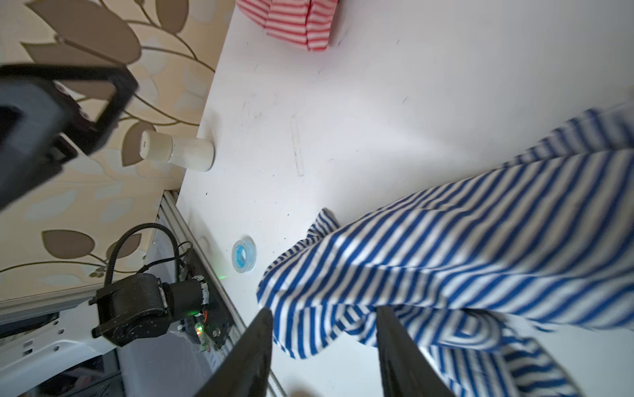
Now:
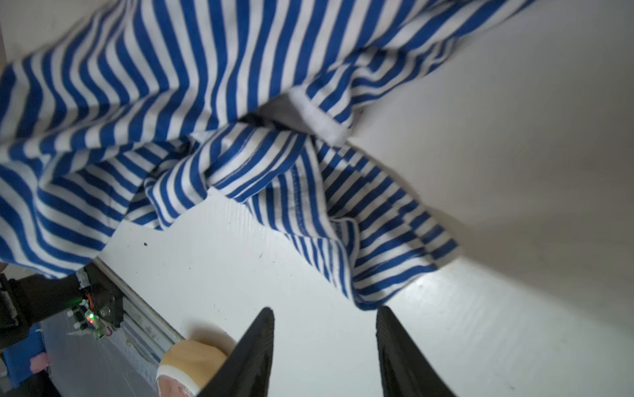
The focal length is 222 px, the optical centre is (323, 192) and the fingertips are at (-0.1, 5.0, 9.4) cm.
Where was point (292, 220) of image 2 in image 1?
[479, 386]
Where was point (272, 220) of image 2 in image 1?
[456, 375]
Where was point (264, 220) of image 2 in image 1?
[447, 370]
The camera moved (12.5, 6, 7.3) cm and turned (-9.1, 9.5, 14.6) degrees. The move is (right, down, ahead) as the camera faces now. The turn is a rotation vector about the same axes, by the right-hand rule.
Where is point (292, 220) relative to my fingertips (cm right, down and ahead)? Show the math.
In image 1: (479, 386)
Lens distortion: small
Without the rotation = (479, 386) rotated by (9.1, -9.5, -14.6) degrees = (449, 285)
Disparity in x = 449 - 292 = 157 px
Pixels from centre = 449 - 323 = 126 px
Depth = (focal length * move right - pixels from centre * move ahead) / disparity = (222 * 12.5 - 126 * 7.3) / 157 = (2775 - 919.8) / 157 = 1855.2 / 157 = 11.8 cm
Right of the camera = (x - centre x) * depth / focal length = (292 - 323) * 11.8 / 222 = -1.6 cm
Down from the camera = (y - centre y) * depth / focal length = (220 - 192) * 11.8 / 222 = 1.5 cm
From the fingertips = (right, down, depth) - fingertips = (-1.6, 1.5, 11.8) - (-0.1, 5.0, 9.4) = (-1.5, -3.5, 2.4) cm
Between the fingers? no
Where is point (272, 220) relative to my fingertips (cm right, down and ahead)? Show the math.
In image 1: (456, 375)
Lens distortion: small
Without the rotation = (456, 375) rotated by (9.1, -9.5, -14.6) degrees = (431, 283)
Disparity in x = 431 - 272 = 159 px
Pixels from centre = 431 - 323 = 108 px
Depth = (focal length * move right - pixels from centre * move ahead) / disparity = (222 * 12.5 - 108 * 7.3) / 159 = (2775 - 788.4) / 159 = 1986.6 / 159 = 12.5 cm
Right of the camera = (x - centre x) * depth / focal length = (272 - 323) * 12.5 / 222 = -2.9 cm
Down from the camera = (y - centre y) * depth / focal length = (220 - 192) * 12.5 / 222 = 1.6 cm
From the fingertips = (right, down, depth) - fingertips = (-2.9, 1.6, 12.5) - (-0.1, 5.0, 9.4) = (-2.8, -3.4, 3.1) cm
Between the fingers? no
